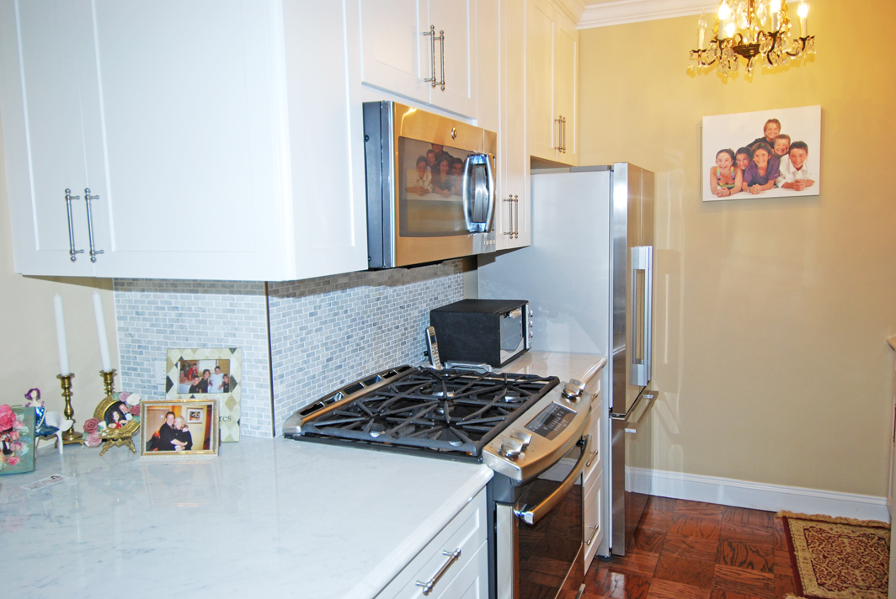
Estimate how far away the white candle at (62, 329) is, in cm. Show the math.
Edges: (56, 293), (65, 375)
Physical size ~ 22.6 cm
Size in the image = sqrt((65 - 56)**2 + (375 - 293)**2) = 82 px
Focal length ~ 670 px
Distance from the camera = focal length * physical size / size in the image = 670 * 22.6 / 82 = 184.7 cm
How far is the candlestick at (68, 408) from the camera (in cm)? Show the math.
Edges: (67, 374), (73, 443)
Physical size ~ 19.4 cm
Size in the image = sqrt((73 - 67)**2 + (443 - 374)**2) = 69 px
Distance from the camera = focal length * physical size / size in the image = 670 * 19.4 / 69 = 188.4 cm
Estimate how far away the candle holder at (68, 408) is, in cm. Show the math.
Edges: (66, 373), (73, 444)
Physical size ~ 19.5 cm
Size in the image = sqrt((73 - 66)**2 + (444 - 373)**2) = 71 px
Distance from the camera = focal length * physical size / size in the image = 670 * 19.5 / 71 = 184.0 cm
